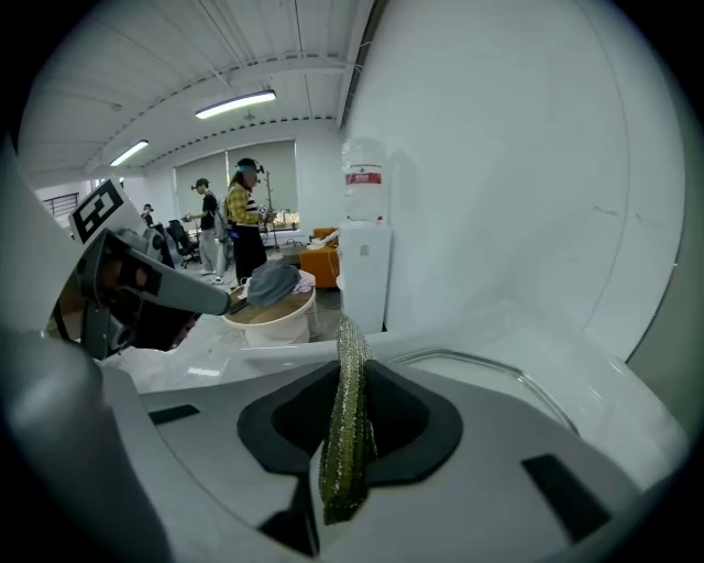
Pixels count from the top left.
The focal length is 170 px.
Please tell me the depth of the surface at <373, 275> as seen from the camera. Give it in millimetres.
about 1029 mm
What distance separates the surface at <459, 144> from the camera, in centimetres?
about 36.5 cm
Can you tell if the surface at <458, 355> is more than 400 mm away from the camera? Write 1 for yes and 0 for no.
0
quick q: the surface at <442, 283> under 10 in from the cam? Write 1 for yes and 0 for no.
0
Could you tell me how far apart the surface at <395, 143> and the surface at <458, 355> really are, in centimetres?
about 107.1 cm
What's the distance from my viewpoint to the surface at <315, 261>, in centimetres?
about 160.0 cm
